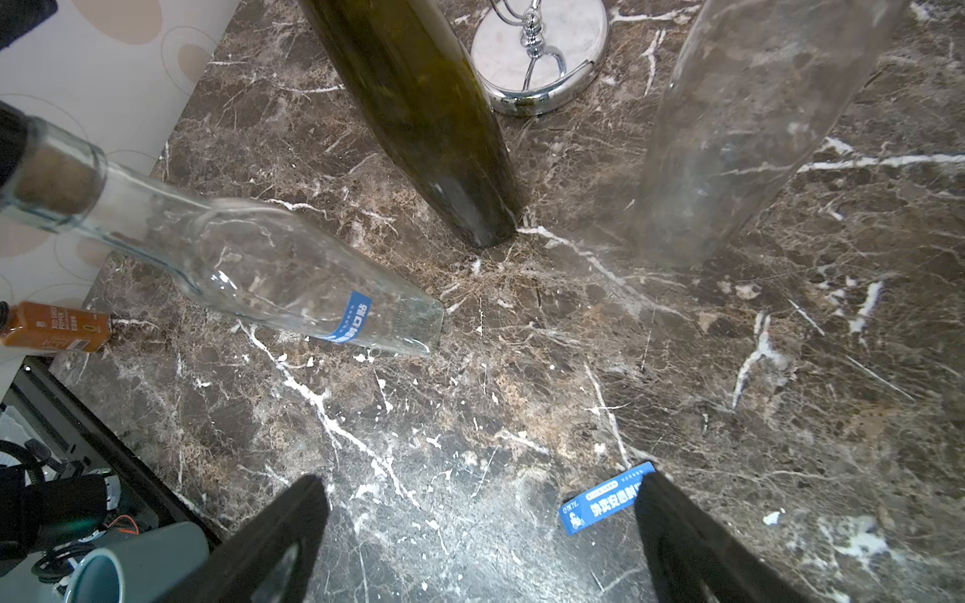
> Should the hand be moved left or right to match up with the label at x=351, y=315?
Left
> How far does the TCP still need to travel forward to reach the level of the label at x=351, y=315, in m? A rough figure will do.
0.12 m
